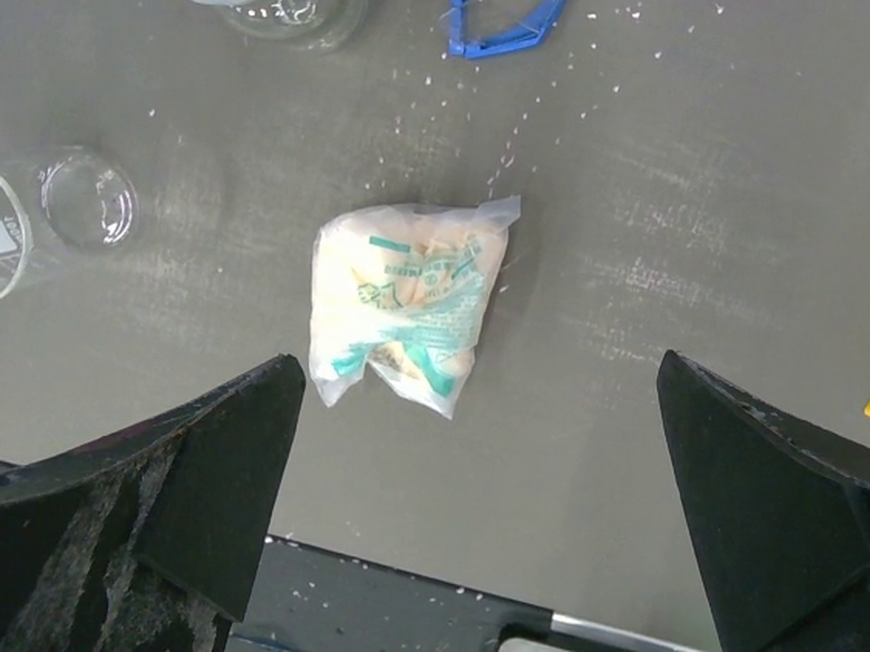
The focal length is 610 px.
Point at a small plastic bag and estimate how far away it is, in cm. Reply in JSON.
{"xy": [404, 274], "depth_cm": 24.2}
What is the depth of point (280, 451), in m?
0.134
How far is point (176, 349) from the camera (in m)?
0.286
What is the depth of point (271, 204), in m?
0.268
